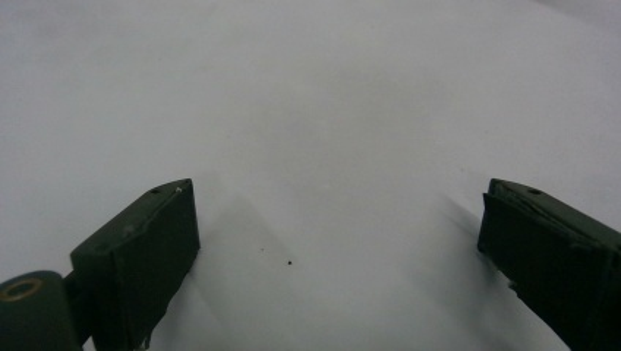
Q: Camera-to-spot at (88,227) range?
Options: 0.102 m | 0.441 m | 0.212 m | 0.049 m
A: 0.102 m
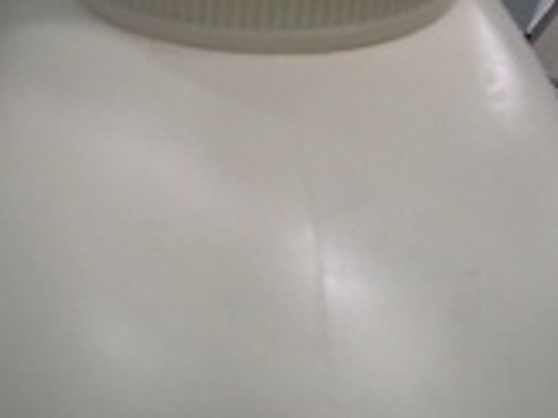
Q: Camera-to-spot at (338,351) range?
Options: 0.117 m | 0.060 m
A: 0.060 m
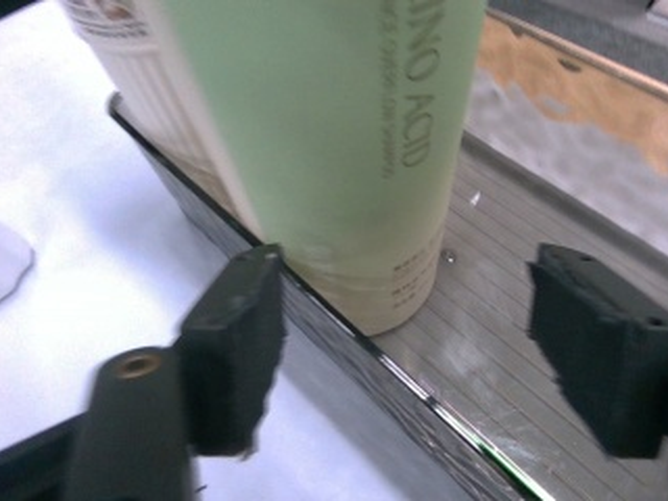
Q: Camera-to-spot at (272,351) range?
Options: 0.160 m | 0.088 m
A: 0.088 m
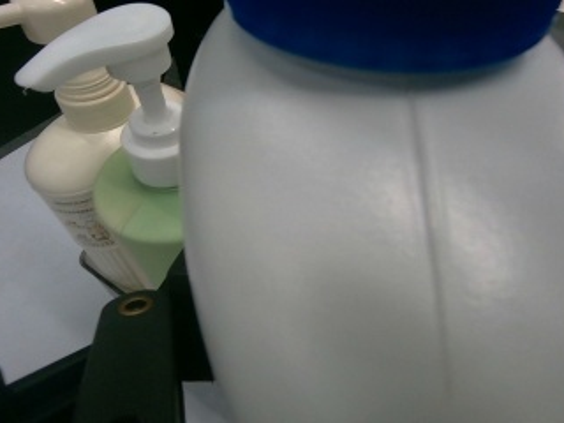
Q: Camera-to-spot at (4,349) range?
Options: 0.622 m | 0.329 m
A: 0.329 m
